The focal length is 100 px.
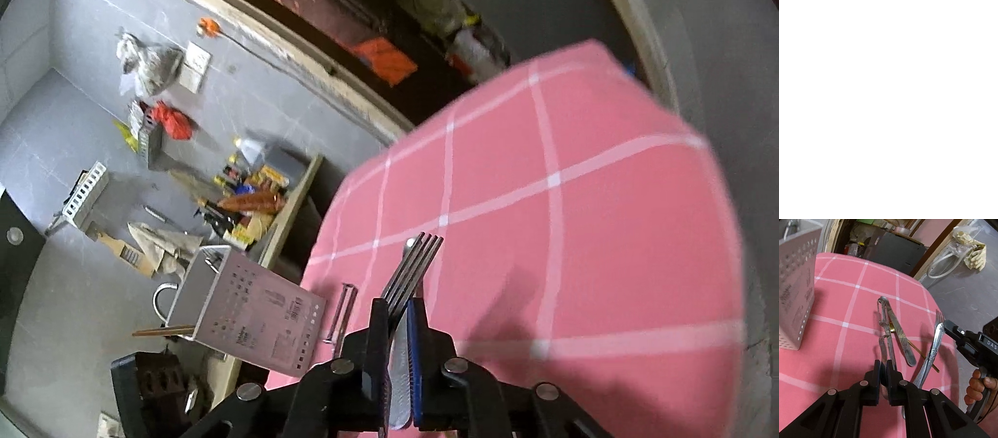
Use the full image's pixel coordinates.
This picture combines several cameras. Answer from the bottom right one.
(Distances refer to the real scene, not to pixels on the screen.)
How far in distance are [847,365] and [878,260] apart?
1091 mm

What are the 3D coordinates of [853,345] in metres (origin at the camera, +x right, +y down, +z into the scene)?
(-0.053, 0.025, 0.148)

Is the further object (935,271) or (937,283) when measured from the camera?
(937,283)

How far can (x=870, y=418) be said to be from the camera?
9.7cm

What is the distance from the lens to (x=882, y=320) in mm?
162

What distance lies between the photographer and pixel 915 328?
0.740 ft

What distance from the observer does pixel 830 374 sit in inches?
4.29

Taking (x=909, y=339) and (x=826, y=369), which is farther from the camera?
(x=909, y=339)

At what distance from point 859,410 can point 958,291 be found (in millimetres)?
788

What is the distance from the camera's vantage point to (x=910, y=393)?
0.062 metres

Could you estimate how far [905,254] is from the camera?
87.6 cm

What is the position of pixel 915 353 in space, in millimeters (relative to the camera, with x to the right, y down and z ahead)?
(51, 46, 187)

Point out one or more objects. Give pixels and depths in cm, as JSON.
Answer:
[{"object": "pink cloth", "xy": [844, 289], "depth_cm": 19.5}, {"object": "peeler", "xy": [884, 320], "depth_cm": 16.1}]

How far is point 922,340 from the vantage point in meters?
0.212

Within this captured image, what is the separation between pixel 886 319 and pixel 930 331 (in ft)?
0.434

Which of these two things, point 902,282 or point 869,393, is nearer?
point 869,393

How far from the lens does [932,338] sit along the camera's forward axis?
22.9 cm

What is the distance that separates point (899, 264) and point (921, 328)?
1.035 metres
